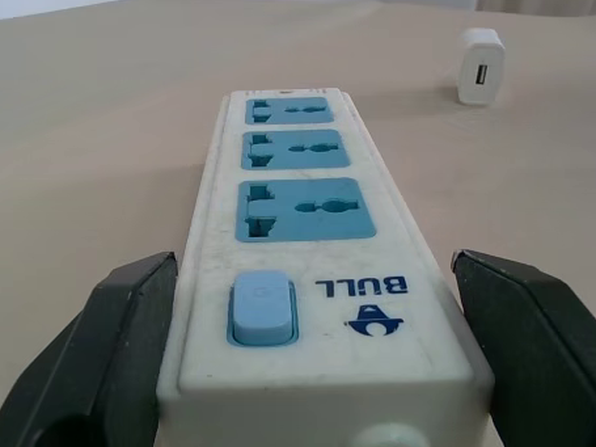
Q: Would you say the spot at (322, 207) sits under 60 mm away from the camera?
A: No
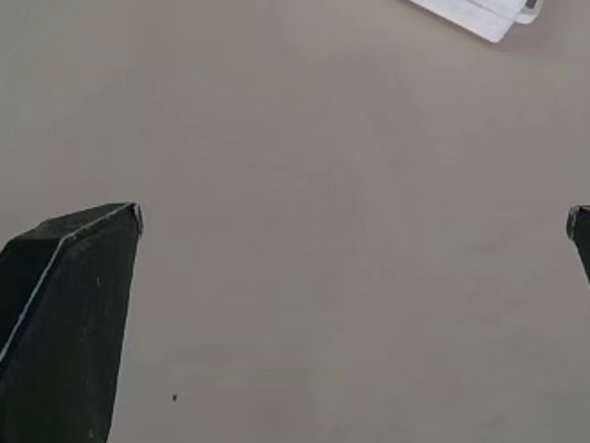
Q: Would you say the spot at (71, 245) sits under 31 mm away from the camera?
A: No
